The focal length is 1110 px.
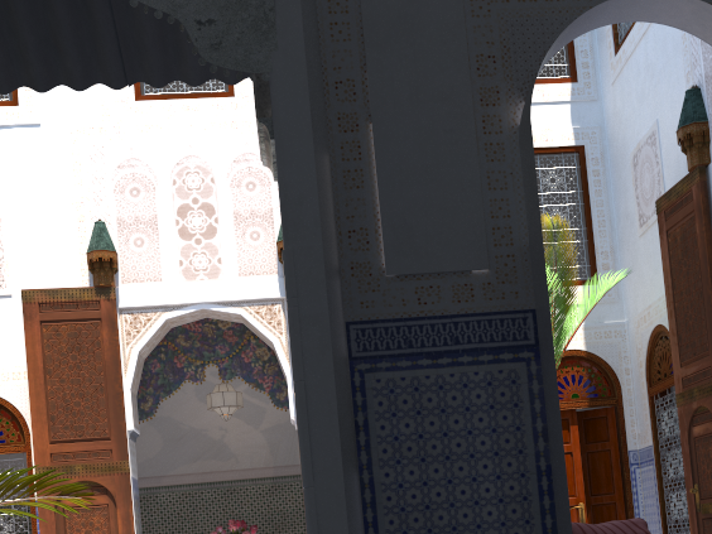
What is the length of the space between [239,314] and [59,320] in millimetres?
1126

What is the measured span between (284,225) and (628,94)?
17.6 ft

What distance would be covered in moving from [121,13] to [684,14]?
1.61 meters

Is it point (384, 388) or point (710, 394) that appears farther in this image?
point (710, 394)

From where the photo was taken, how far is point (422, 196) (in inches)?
111

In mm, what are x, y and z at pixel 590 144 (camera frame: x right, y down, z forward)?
(1618, -829, 7863)

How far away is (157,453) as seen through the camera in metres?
9.45

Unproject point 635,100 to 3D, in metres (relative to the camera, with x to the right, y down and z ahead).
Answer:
(1.77, -1.03, 7.24)

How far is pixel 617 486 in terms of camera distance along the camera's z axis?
23.9ft

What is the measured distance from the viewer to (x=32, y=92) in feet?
25.5

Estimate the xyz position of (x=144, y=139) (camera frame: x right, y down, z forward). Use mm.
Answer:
(-1375, -800, 7721)

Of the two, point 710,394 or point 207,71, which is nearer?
point 207,71

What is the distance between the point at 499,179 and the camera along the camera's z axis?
2.84 metres

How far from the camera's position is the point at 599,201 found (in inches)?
306

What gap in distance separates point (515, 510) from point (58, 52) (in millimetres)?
1966

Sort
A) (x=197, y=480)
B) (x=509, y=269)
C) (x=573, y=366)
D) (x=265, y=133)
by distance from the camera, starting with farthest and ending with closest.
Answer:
1. (x=197, y=480)
2. (x=573, y=366)
3. (x=509, y=269)
4. (x=265, y=133)

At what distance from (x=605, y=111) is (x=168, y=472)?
4595 millimetres

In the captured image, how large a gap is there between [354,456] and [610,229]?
17.7 ft

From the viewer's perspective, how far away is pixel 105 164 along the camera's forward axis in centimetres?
766

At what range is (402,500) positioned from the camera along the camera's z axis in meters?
2.62

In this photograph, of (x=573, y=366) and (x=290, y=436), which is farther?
(x=290, y=436)

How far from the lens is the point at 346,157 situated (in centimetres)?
284

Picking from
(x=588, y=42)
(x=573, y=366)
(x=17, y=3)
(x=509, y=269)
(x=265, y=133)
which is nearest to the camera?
(x=265, y=133)
